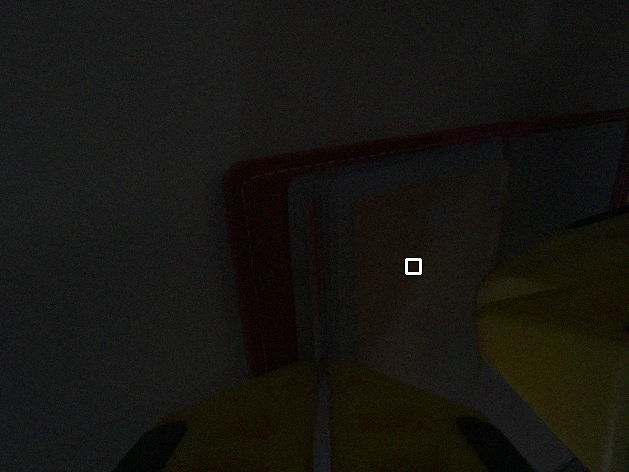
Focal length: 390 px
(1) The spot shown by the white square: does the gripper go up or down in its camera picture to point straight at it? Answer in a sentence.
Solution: It has to go up to point at the spot shown by the white square.
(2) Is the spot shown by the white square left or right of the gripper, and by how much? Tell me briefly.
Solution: Best guess: 23 millimetres right.
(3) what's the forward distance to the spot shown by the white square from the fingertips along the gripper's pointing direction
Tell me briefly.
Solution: 14 millimetres.
